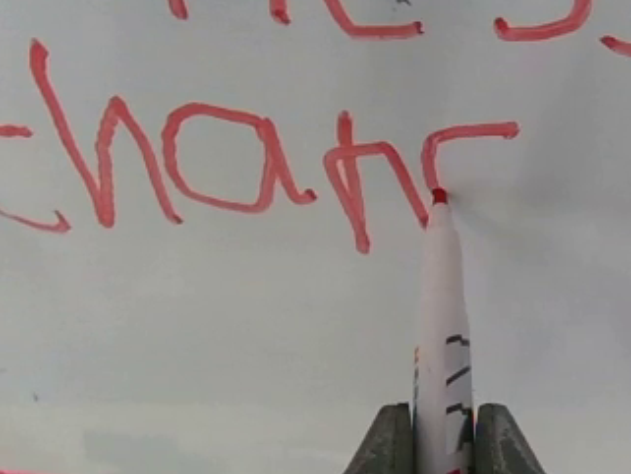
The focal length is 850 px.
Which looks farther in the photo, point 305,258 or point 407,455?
point 305,258

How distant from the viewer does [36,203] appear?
0.702ft

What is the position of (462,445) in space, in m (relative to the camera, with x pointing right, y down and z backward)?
(0.021, 0.029, -0.117)

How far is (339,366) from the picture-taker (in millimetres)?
242

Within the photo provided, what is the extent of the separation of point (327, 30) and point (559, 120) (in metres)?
0.046

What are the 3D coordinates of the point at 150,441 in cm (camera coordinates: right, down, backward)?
(-5.5, 7.0, -30.1)

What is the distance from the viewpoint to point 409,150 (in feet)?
0.571

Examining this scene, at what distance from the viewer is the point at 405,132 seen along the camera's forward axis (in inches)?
6.72

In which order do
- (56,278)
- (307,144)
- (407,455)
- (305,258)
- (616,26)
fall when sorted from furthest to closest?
(56,278) → (305,258) → (307,144) → (616,26) → (407,455)

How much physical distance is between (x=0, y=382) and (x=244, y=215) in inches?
5.15

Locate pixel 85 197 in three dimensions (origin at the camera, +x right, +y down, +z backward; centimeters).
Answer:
(-5.1, -0.8, -20.8)

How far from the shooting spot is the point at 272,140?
18.1cm

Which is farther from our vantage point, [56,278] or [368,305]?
[56,278]

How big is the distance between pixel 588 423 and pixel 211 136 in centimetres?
13.7

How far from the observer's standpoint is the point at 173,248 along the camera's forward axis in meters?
0.216

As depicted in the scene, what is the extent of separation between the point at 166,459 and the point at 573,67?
21.8cm

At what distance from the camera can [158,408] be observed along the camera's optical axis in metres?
0.280

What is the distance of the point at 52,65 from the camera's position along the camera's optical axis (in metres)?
0.179

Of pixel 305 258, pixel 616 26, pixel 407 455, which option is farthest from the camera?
pixel 305 258

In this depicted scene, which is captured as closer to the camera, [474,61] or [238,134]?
[474,61]

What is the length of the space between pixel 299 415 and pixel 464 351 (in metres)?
0.129

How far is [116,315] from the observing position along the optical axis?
0.803ft

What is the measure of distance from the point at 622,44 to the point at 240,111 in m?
0.076
